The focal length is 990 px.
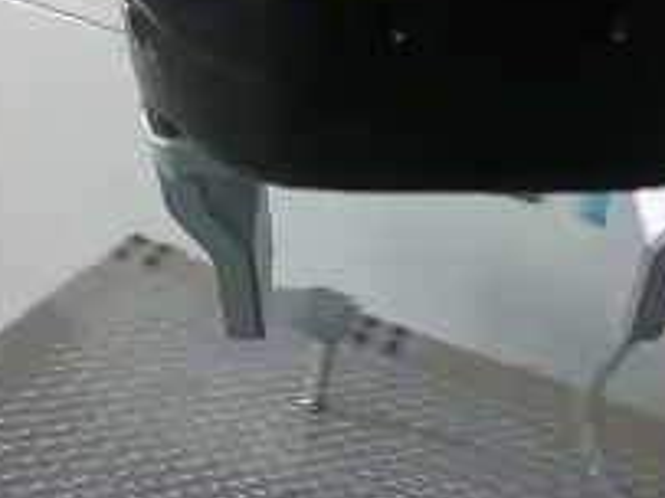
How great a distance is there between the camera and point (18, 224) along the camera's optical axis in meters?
1.643

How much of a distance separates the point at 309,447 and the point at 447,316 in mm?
680

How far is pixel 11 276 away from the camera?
1.698 meters

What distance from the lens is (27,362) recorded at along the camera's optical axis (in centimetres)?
77.8

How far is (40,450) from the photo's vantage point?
698 mm

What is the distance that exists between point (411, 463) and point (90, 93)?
0.919m

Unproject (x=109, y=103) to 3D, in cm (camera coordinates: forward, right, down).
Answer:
(147.1, -32.4, -21.2)

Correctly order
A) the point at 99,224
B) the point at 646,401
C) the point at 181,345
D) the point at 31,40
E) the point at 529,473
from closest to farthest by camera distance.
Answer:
the point at 529,473 < the point at 181,345 < the point at 646,401 < the point at 31,40 < the point at 99,224

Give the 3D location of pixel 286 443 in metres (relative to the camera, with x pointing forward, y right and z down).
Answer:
(0.750, -0.035, 0.147)

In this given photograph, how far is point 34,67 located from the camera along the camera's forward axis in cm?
149.8

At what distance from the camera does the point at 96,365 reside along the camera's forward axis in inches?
31.15

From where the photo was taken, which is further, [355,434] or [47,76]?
[47,76]

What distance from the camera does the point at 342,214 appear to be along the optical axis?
55.14 inches

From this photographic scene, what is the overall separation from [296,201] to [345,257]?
0.107 metres

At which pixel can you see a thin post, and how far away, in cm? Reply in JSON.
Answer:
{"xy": [319, 345], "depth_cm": 76.2}

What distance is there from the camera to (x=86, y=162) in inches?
60.46

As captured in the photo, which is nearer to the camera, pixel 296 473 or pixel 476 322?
pixel 296 473

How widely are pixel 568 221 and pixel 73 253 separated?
0.803 metres
